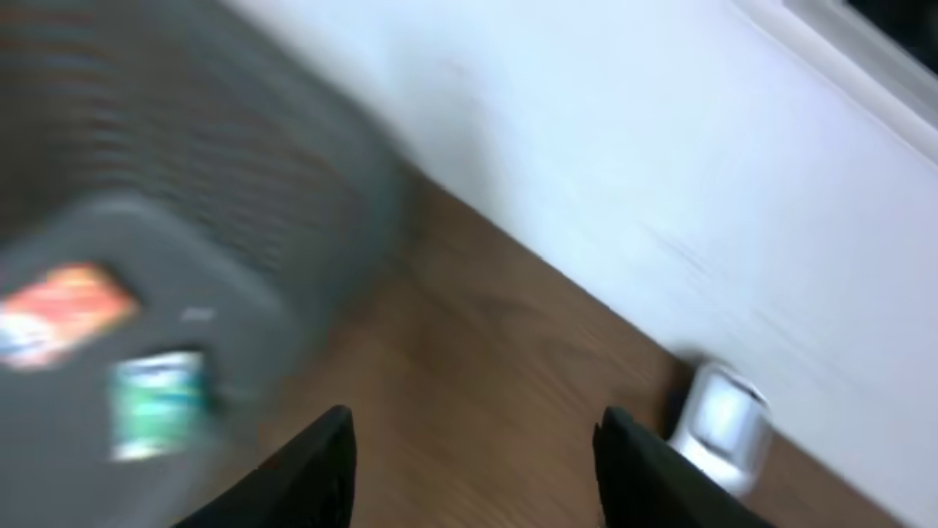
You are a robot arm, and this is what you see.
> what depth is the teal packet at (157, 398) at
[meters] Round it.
0.36 m
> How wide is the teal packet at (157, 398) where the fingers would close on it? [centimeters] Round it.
7 cm
